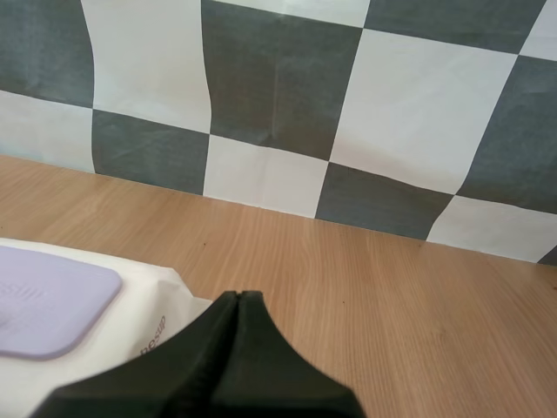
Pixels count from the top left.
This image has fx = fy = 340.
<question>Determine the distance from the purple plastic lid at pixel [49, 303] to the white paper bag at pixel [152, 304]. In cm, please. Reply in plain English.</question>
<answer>Best guess: 5.2 centimeters.</answer>
